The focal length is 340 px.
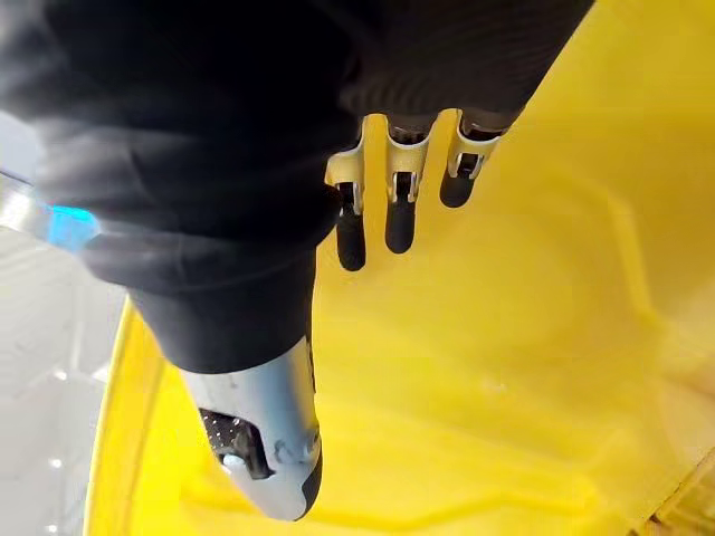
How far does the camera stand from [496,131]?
10.8 cm

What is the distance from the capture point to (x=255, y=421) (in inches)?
2.61

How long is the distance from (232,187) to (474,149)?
0.103 meters

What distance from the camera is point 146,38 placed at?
0.114 ft

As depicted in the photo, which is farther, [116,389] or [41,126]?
[116,389]

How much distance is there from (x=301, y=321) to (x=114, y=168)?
3.6 cm

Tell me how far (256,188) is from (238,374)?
0.033 m

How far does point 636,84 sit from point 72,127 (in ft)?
0.684

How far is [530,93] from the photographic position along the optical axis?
0.073 m

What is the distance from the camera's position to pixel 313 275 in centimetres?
6.3

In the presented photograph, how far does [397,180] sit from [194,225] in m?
0.098

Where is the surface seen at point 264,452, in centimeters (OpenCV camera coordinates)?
(-1.7, 3.6, 7.0)

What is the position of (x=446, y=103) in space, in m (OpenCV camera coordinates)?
(0.020, -0.036, 0.069)

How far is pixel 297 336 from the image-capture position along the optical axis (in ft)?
0.209

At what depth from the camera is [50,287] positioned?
209 mm

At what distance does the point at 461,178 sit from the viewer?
0.446 ft

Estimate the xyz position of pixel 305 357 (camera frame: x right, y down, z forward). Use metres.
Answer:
(-0.009, 0.015, 0.067)

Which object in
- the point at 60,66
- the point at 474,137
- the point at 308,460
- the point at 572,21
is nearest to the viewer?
the point at 60,66

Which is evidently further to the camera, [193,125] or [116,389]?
[116,389]

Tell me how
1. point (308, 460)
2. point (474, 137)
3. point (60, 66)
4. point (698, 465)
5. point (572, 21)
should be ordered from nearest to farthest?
1. point (60, 66)
2. point (572, 21)
3. point (308, 460)
4. point (474, 137)
5. point (698, 465)

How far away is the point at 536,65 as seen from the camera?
6.3cm
